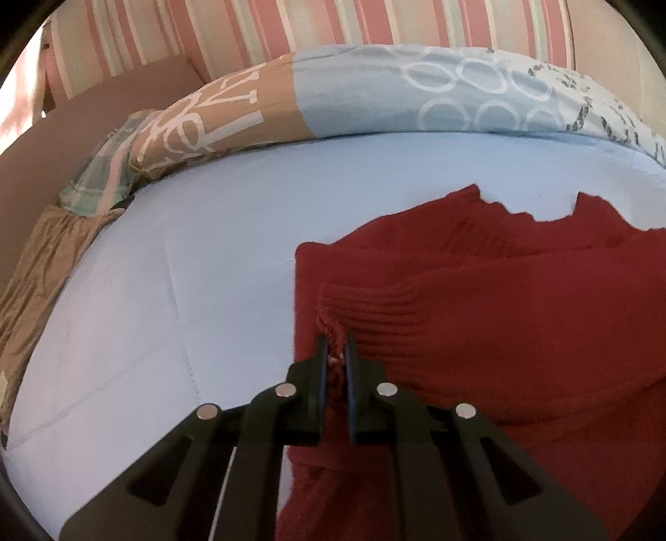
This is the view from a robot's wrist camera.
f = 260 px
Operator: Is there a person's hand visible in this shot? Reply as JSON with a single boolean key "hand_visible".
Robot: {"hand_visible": false}
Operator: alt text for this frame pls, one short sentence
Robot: A gripper pinches a red knitted garment lying on a pale padded surface, with patterned fabric behind it.
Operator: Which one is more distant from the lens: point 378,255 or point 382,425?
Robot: Point 378,255
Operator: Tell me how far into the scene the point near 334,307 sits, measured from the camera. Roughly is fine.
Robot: 0.15 m
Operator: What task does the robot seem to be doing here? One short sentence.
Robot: It seems to be folding or arranging a red knitted garment.
